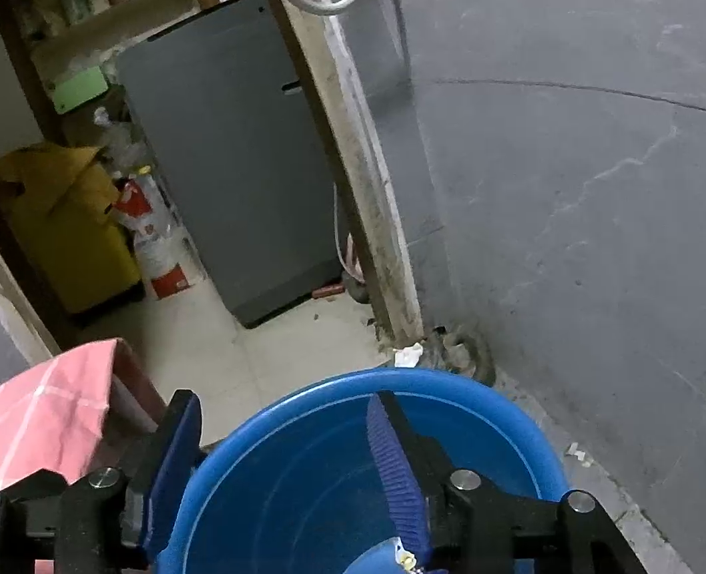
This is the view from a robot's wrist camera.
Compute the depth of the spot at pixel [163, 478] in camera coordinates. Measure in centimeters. 7.4 cm.
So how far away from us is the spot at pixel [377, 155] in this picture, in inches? 28.0 in.
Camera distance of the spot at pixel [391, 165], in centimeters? 72.8 cm.
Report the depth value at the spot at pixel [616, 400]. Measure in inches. 19.5 in.
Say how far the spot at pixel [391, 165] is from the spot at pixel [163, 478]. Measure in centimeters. 71.4 cm.
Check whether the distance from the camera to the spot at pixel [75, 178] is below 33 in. No.
